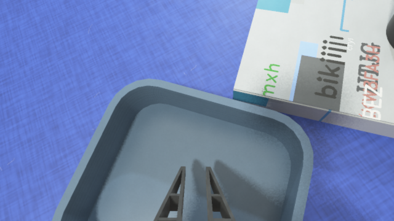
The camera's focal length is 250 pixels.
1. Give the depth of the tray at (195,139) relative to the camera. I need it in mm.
Approximately 188 mm
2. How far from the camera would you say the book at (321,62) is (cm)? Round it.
Approximately 18 cm
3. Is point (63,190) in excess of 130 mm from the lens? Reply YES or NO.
YES
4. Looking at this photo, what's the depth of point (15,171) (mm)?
Approximately 197 mm
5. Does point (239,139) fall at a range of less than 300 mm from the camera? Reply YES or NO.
YES
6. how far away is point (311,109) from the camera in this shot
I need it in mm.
Approximately 172 mm
